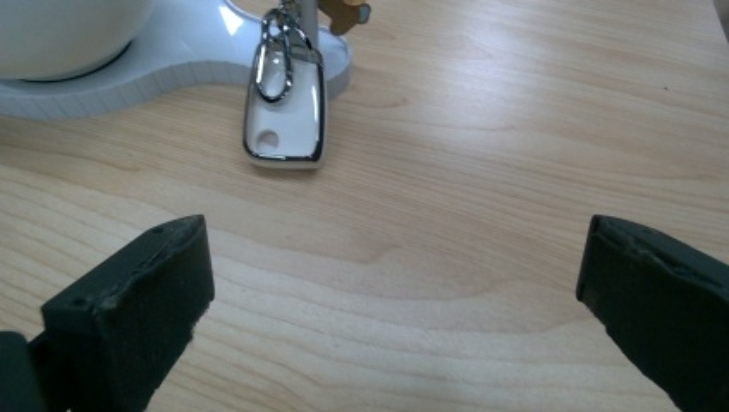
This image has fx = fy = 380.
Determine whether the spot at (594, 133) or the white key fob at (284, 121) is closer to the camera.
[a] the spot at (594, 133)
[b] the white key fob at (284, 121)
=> b
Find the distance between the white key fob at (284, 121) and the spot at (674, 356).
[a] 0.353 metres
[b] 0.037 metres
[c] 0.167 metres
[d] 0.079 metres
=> c
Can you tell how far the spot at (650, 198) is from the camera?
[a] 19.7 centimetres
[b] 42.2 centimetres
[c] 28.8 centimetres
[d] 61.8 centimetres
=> a
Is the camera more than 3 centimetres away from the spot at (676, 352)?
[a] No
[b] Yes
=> b
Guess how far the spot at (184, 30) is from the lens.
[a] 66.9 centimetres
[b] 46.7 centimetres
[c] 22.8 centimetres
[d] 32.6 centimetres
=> c
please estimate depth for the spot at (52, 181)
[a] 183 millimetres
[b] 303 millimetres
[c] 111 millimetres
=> a
